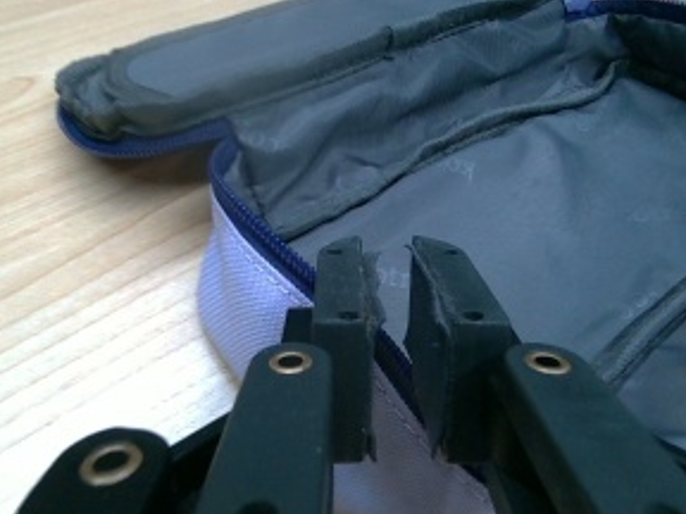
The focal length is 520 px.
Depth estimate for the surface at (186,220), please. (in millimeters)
around 171 mm
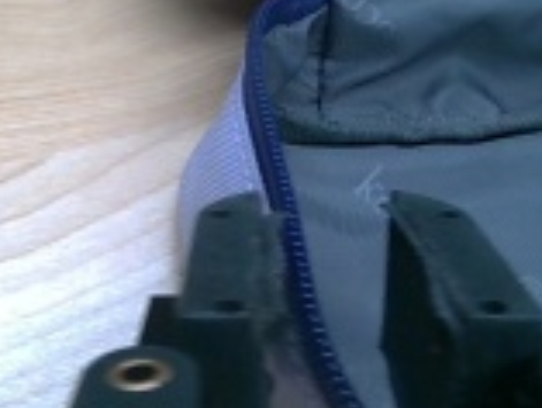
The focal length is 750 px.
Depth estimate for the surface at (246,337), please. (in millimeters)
around 74 mm
